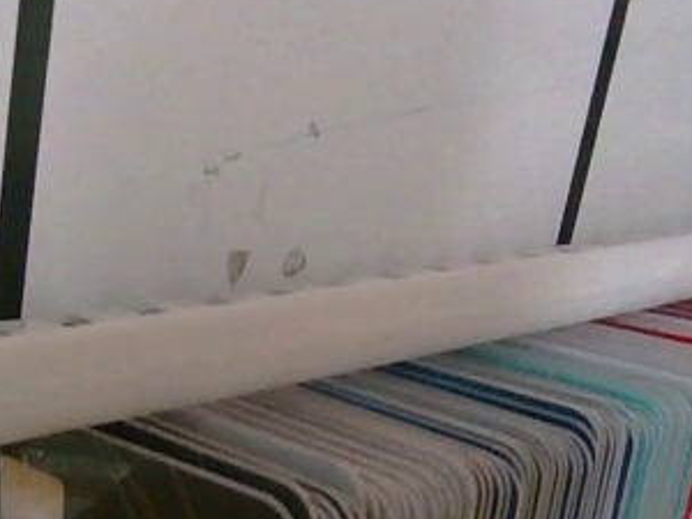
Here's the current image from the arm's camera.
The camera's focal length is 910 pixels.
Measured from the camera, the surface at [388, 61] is 13.2 centimetres away.
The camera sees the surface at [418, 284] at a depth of 8.8 centimetres.
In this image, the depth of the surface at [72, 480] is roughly 6.9 centimetres.
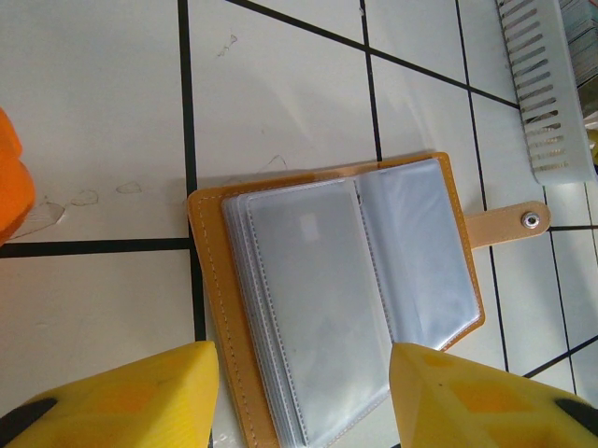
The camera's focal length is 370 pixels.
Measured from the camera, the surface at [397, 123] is 20.3 centimetres away.
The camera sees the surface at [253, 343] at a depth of 12.8 centimetres.
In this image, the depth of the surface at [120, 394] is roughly 7.1 centimetres.
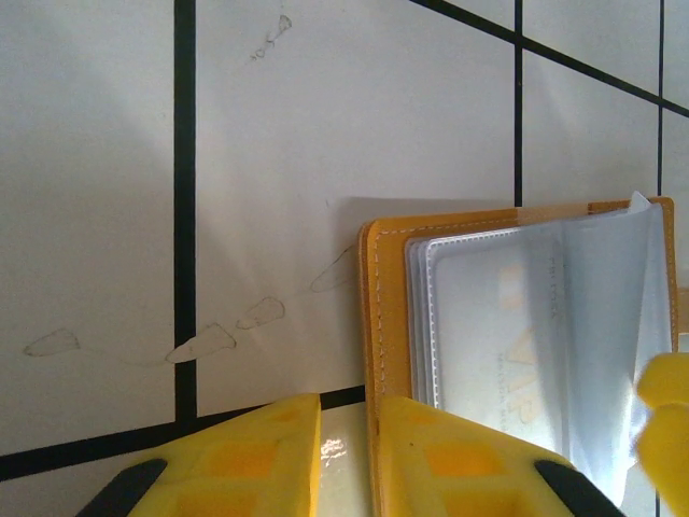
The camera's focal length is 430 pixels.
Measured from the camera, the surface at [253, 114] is 8.7 centimetres away.
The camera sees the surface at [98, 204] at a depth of 7.2 centimetres.
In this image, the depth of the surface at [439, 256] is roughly 10.0 centimetres.
